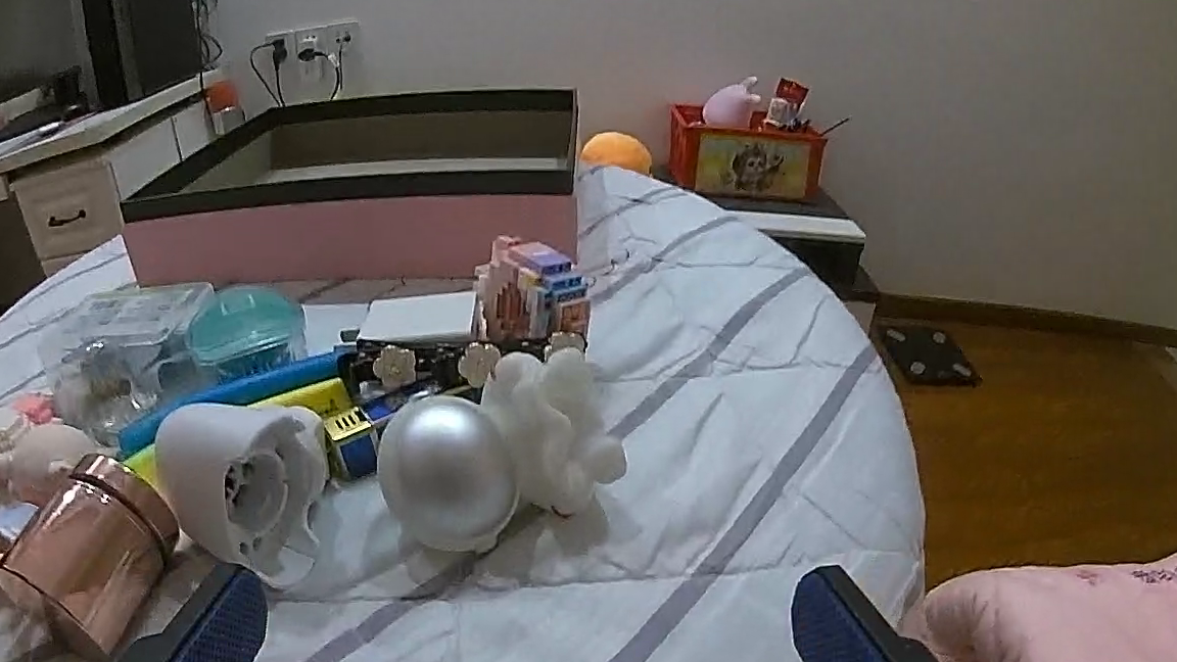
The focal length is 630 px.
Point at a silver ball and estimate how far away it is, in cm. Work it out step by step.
Position in the image: (443, 456)
Edge pixels: (448, 396), (448, 550)
Apparent span = 550 - 396 = 154 px
Real span ≈ 4.4 cm
Distance from the camera = focal length × real span / apparent span = 630 × 4.4 / 154 = 18.0 cm
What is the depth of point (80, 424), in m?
0.235
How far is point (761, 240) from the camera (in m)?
0.363
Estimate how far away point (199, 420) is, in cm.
17.1
